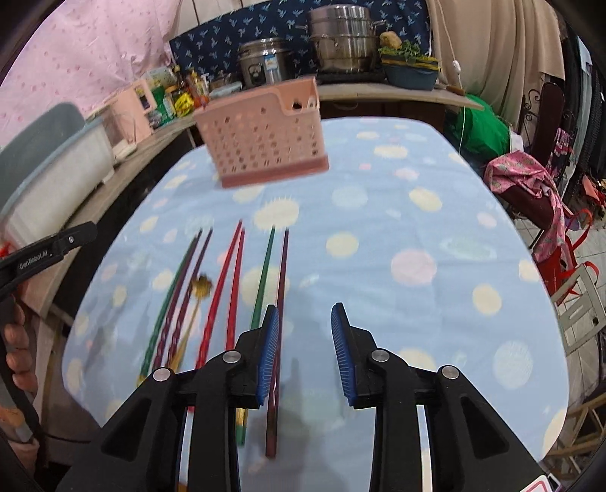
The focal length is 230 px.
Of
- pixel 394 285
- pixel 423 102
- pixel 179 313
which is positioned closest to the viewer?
pixel 394 285

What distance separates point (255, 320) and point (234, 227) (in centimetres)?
14.3

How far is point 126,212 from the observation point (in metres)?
0.62

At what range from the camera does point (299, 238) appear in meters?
0.27

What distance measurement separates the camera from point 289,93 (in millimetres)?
304

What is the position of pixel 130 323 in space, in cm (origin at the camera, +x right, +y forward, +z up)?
(-22.1, 22.8, -8.8)

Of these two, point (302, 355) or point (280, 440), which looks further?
point (302, 355)

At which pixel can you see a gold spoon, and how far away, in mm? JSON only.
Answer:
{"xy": [200, 290], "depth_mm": 238}

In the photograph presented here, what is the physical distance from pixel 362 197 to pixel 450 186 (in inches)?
5.60

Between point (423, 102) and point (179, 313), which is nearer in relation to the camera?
point (179, 313)

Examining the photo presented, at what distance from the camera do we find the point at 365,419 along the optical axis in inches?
5.45

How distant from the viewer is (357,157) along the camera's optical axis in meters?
0.37

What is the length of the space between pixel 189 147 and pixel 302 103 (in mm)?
629

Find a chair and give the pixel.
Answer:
[580, 303]

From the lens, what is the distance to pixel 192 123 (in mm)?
613

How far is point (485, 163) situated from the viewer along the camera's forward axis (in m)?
0.76

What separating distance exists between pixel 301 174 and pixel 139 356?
338mm

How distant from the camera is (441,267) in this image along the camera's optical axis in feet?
0.68

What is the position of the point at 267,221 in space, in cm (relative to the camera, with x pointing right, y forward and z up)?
(-4.8, 29.8, 4.3)
